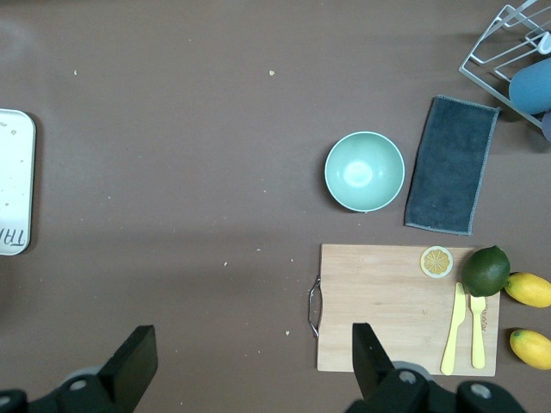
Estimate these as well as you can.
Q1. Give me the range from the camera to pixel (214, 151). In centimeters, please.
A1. It's about 60.5 centimeters away.

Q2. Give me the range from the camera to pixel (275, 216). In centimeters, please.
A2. It's about 61.0 centimeters away.

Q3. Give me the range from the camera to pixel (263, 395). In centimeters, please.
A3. It's about 62.5 centimeters away.

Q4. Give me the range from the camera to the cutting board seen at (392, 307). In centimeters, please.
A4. It's about 60.5 centimeters away.

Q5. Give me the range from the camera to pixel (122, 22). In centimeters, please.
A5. It's about 59.6 centimeters away.

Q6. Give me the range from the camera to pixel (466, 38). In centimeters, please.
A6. It's about 59.2 centimeters away.

